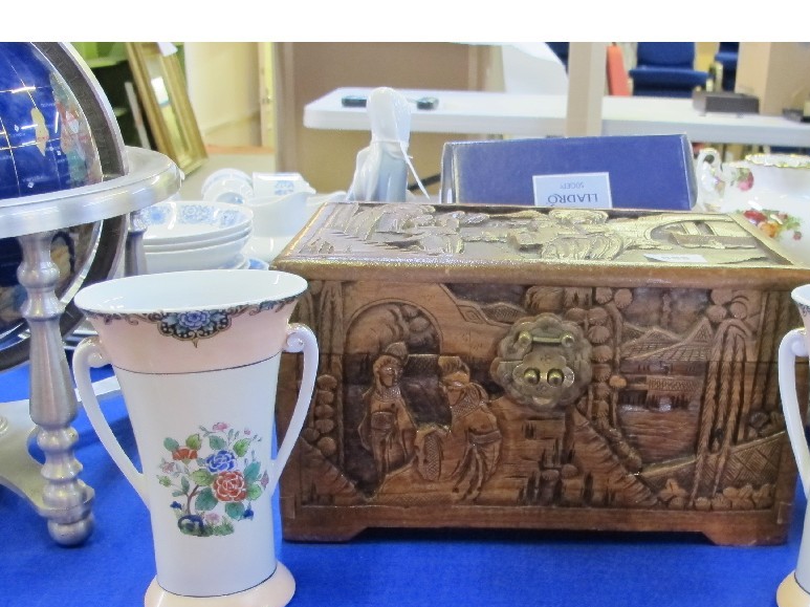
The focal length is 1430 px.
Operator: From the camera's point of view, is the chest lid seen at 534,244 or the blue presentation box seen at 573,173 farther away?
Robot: the blue presentation box
